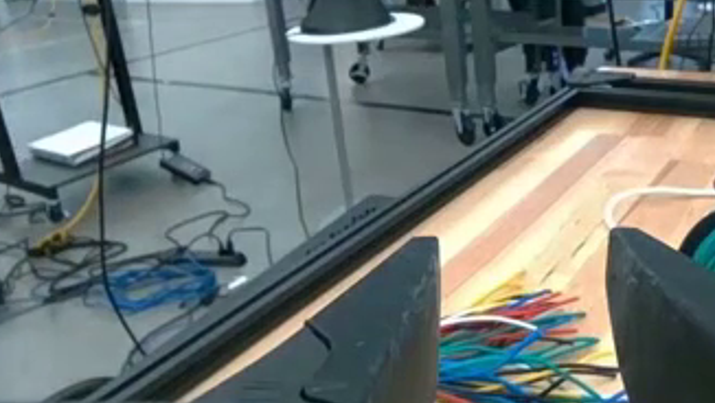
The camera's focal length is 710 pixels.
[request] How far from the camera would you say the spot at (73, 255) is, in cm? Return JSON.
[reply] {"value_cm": 243.6}
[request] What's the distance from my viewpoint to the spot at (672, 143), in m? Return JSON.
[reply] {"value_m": 0.643}
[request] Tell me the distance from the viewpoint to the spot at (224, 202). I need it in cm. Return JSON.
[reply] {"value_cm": 268.5}
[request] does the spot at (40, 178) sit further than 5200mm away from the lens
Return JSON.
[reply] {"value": false}
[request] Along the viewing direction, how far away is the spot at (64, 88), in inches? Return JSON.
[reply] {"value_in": 161.8}
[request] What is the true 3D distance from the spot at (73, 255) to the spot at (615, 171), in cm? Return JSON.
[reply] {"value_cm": 215.6}
